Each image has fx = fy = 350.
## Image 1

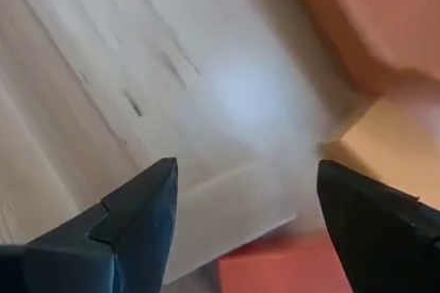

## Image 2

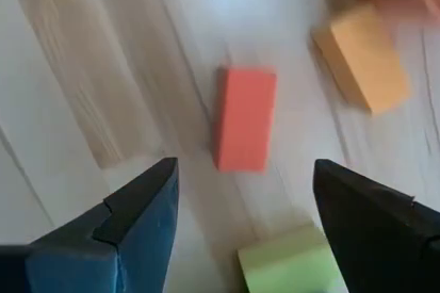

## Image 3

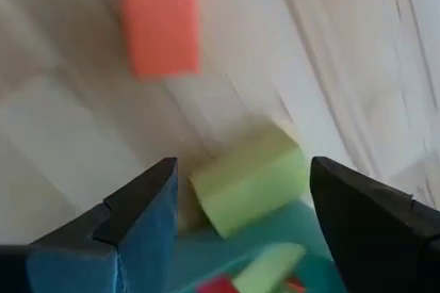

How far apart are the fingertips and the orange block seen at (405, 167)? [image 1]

roughly 3.0 inches

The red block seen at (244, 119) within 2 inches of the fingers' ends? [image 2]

No

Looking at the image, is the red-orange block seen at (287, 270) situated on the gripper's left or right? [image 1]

Right, that's it.

